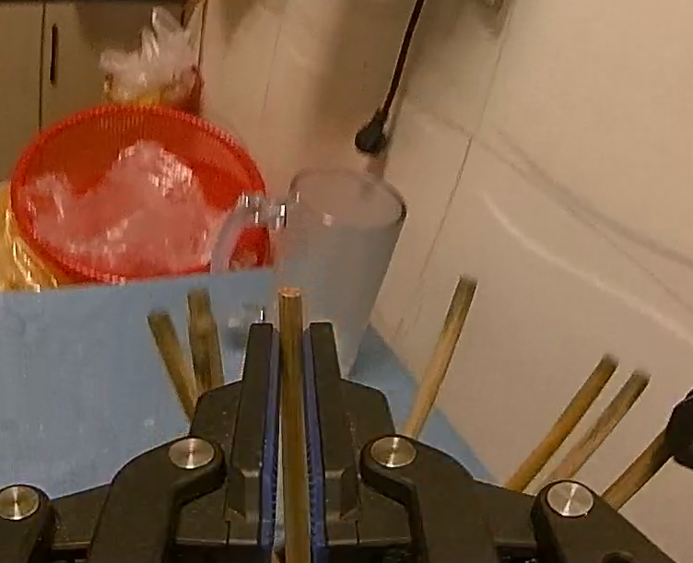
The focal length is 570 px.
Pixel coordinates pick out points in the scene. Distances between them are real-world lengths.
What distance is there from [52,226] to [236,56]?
0.538 meters

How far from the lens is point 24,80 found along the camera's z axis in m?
1.073

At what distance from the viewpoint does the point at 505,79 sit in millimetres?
467

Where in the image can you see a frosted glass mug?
(336, 260)

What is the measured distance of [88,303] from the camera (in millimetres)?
423

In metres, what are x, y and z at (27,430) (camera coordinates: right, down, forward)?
(-0.201, 0.104, 0.317)

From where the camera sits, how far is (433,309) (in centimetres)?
60.2

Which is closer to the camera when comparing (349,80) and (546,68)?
(546,68)

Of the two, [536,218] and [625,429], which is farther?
[536,218]

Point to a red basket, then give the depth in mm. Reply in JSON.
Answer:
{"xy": [139, 205], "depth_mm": 604}

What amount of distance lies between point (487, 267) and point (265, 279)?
20.7cm

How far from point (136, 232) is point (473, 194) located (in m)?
0.356

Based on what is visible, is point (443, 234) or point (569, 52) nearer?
point (569, 52)

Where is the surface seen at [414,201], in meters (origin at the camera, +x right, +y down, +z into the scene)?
(0.073, -0.085, 0.603)

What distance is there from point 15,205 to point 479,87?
1.750 feet

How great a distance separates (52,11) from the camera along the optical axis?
3.303ft

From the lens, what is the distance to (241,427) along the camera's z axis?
0.274 feet

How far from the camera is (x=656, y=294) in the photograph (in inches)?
14.93

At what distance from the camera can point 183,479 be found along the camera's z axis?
7.3 cm
